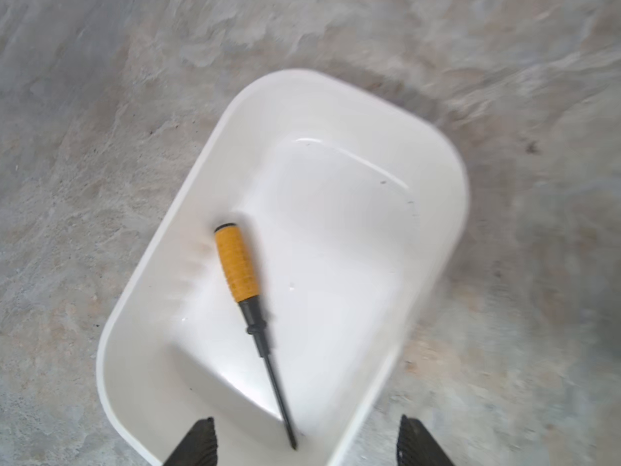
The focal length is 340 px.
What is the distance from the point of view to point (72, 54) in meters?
0.35

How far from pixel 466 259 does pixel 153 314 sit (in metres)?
0.23

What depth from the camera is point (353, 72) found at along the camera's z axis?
288 millimetres

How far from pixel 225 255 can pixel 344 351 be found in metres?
0.11

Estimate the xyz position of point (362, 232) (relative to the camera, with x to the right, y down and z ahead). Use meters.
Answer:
(0.040, 0.000, 0.262)

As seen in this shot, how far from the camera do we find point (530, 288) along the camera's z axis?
9.23 inches

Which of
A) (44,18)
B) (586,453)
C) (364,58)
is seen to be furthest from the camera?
(44,18)

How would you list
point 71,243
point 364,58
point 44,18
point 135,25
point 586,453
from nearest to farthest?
point 586,453 → point 364,58 → point 71,243 → point 135,25 → point 44,18

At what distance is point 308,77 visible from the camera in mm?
230

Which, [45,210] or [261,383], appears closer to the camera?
[261,383]

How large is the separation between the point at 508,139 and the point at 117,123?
0.34m

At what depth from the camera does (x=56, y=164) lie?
0.33 m

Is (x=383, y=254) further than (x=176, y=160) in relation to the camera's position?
No

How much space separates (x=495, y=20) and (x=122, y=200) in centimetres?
34.9

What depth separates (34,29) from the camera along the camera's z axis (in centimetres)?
37.0

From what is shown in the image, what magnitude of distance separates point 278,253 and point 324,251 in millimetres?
38

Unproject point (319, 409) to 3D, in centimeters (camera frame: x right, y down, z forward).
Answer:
(0.7, 12.1, 24.7)

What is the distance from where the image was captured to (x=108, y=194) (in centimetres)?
31.6

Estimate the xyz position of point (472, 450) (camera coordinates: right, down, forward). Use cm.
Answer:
(10.9, 13.7, 22.5)

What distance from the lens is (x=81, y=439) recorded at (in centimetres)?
28.2

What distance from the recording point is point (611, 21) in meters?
0.25

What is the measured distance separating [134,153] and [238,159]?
124mm

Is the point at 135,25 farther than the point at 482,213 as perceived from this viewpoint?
Yes
